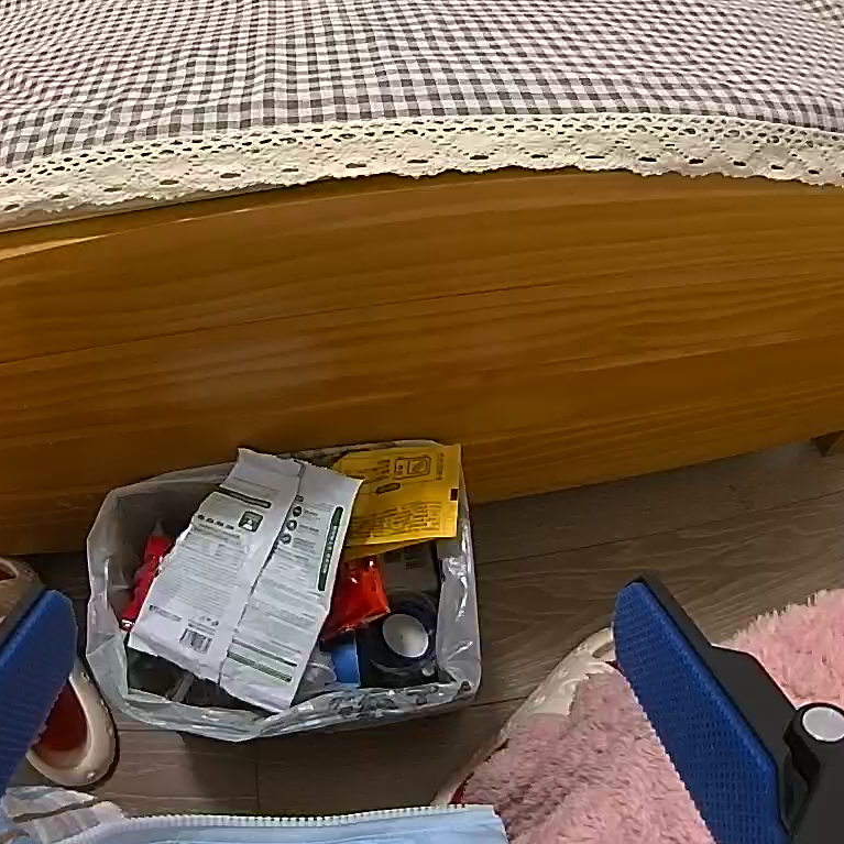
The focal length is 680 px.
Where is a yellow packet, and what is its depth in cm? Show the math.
Position in the image: (408, 501)
Edge pixels: (395, 446), (408, 544)
Apparent size = sqrt((408 - 395)^2 + (544 - 446)^2) = 99 px
True size ≈ 7.2 cm
Depth = focal length * true size / apparent size = 680 * 7.2 / 99 = 49.5 cm
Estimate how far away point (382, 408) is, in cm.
45.8
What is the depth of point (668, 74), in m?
0.356
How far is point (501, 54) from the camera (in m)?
0.379
